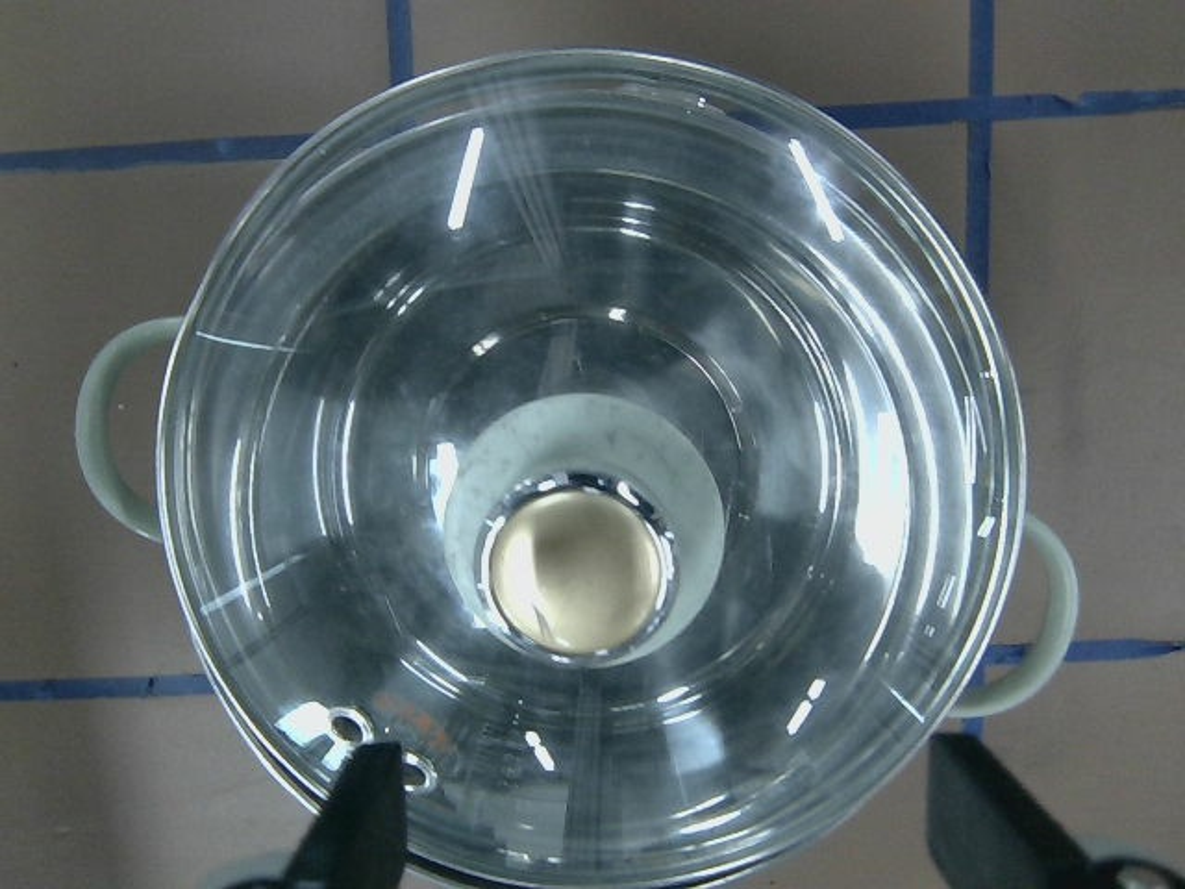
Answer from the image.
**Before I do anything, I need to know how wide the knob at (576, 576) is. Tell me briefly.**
From the image, the width of the knob at (576, 576) is estimated at 2.7 inches.

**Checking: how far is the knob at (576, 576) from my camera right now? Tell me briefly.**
Seen from the camera, the knob at (576, 576) lies at a depth of 7.2 inches.

